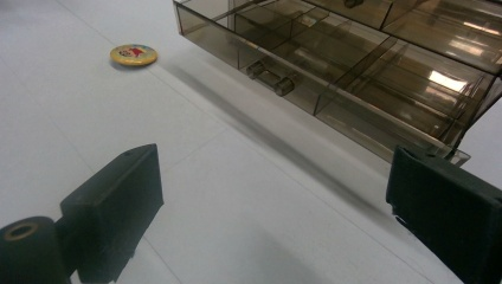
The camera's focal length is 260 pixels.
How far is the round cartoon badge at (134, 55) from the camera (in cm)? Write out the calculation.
Real size ~ 4.3 cm
Opposite edges: (110, 55), (156, 55)
Size in pixels = 156 - 110 = 46 px
Depth = focal length * real size / size in pixels = 260 * 4.3 / 46 = 24.3 cm
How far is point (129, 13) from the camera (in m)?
0.332
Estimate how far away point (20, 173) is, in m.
0.169
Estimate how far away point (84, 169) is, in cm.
17.4
